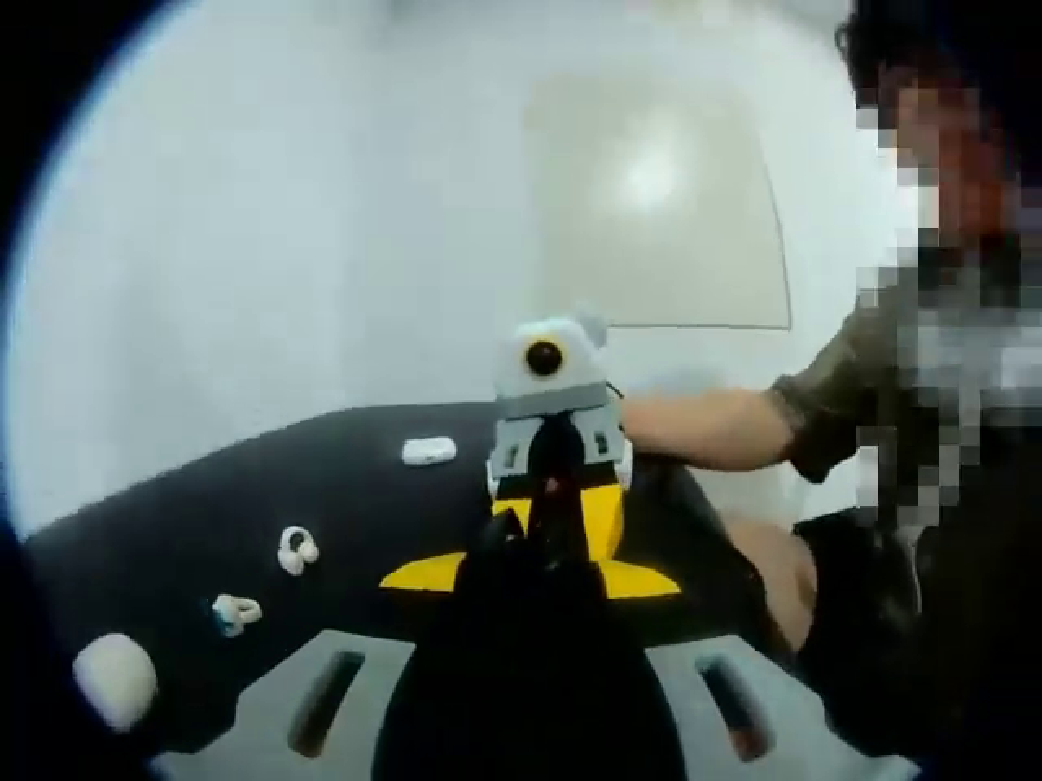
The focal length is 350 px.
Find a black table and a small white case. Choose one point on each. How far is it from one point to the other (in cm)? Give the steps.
Black table: pixel (359, 488), depth ≈ 27.9 cm
Small white case: pixel (429, 451), depth ≈ 34.4 cm
Gap in the image plane ≈ 5.8 cm
Depth gap = 34.4 - 27.9 = 6.5 cm
Distance = sqrt(gap in the image plane^2 + depth gap^2) = sqrt(5.8^2 + 6.5^2) = 8.7 cm
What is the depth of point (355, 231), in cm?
71.6
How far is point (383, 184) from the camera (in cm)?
68.5
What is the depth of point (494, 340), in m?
0.715
